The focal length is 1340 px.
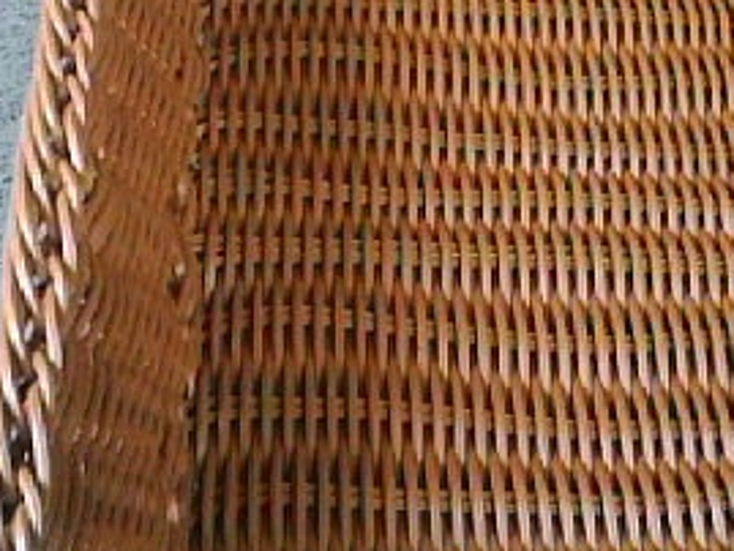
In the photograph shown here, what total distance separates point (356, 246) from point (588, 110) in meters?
0.083

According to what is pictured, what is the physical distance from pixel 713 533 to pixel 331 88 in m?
0.155

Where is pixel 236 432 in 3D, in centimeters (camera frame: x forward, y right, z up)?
(32.7, -3.1, -3.7)

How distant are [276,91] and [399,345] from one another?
85 mm

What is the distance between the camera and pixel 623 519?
0.325 meters

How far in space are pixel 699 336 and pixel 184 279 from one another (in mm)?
133

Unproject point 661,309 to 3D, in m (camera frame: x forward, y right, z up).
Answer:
(0.354, 0.077, -0.009)

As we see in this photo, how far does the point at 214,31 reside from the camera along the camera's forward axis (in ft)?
1.271

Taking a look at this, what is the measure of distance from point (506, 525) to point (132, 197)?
0.116 metres

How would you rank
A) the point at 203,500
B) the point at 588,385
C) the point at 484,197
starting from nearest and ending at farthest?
the point at 203,500
the point at 588,385
the point at 484,197

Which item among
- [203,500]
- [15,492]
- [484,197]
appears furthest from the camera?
[484,197]

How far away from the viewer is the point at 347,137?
1.226ft

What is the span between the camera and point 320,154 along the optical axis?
1.213 feet

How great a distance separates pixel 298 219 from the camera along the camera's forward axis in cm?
35.8

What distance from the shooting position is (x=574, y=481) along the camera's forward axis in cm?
32.8

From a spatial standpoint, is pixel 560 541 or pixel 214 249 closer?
pixel 560 541

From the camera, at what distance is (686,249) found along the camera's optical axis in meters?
0.363

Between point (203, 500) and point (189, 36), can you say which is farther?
point (189, 36)

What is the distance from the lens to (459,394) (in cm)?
33.6

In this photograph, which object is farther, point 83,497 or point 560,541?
point 560,541

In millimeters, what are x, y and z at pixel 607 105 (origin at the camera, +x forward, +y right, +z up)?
(388, 70, 49)

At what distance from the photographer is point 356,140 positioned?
0.373 m

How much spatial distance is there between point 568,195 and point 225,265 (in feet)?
0.316
